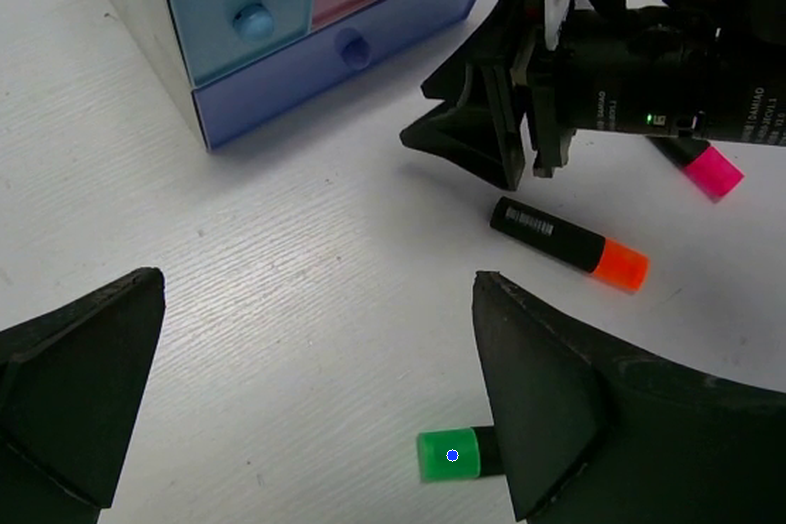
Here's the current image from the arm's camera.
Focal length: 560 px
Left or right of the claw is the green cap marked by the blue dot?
The green cap marked by the blue dot? right.
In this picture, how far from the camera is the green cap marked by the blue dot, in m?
I'd estimate 0.312 metres.
